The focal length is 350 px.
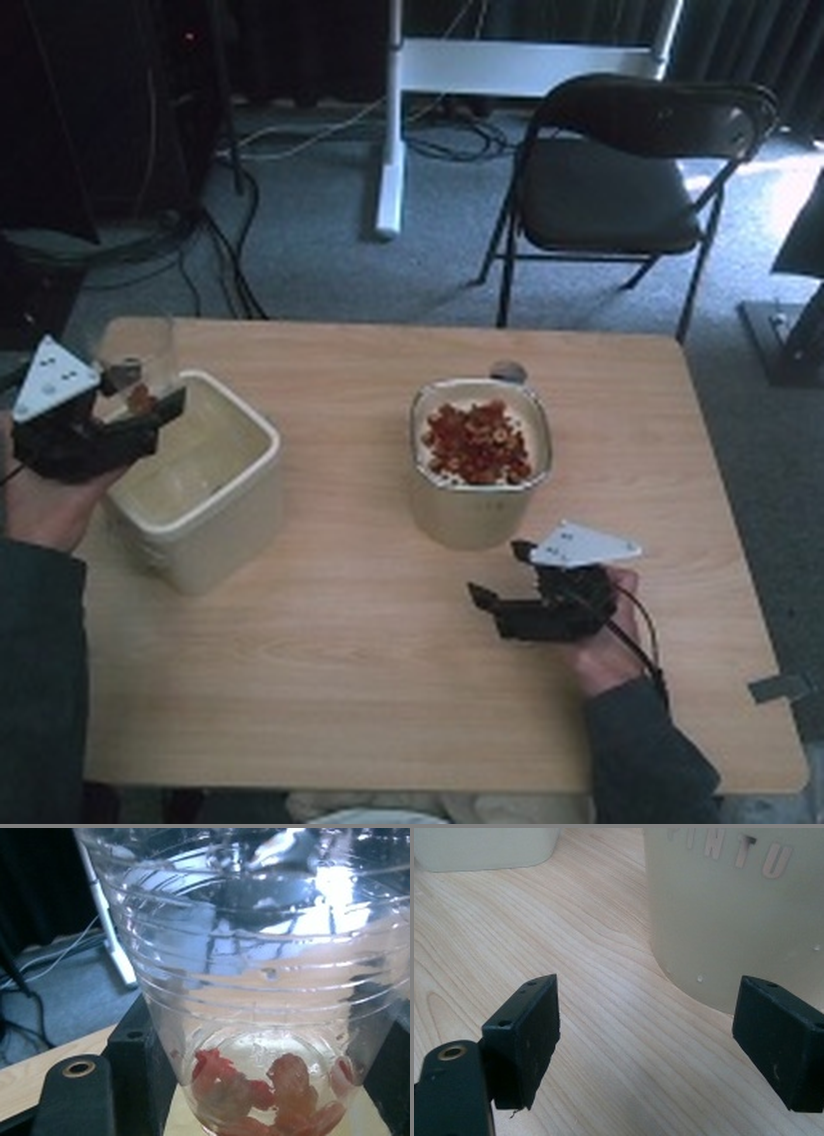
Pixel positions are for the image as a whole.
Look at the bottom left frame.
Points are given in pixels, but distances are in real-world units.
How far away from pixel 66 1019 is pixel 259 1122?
1.575 meters

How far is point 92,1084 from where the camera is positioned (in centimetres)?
6.7

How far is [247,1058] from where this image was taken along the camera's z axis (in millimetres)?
72

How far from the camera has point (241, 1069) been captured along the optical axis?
0.242 feet

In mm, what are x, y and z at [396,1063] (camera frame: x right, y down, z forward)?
(46, 20, 80)

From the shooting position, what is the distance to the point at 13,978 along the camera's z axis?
142.5 cm

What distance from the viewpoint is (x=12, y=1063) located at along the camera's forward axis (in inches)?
53.28

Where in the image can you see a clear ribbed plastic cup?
[280, 947]

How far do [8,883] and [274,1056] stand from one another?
2082mm

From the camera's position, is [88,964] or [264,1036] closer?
[264,1036]

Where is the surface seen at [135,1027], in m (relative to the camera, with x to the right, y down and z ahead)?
(-0.016, 0.011, 0.082)

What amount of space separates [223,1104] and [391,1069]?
43 millimetres

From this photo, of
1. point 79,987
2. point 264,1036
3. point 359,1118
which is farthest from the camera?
point 79,987

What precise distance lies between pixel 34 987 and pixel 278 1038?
6.237 feet

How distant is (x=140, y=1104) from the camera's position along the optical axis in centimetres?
8.0

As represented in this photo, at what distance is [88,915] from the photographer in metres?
2.059

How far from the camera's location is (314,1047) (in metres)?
0.070

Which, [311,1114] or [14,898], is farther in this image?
[14,898]
